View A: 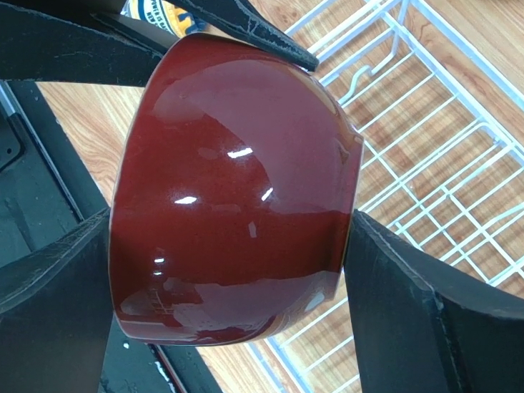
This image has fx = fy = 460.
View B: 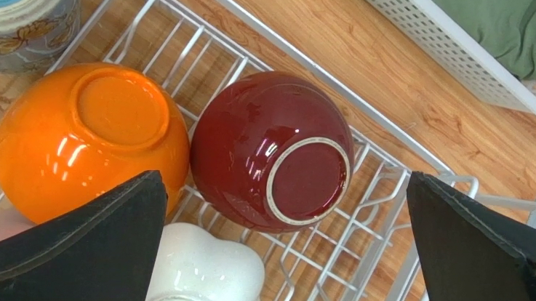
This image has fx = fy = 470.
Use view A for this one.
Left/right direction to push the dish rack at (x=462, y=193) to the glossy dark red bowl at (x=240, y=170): left.
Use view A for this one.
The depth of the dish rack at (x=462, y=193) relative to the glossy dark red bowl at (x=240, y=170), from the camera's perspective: farther.
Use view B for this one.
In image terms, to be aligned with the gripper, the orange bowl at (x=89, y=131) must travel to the right.
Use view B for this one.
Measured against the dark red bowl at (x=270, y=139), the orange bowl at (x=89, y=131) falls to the left in the image.
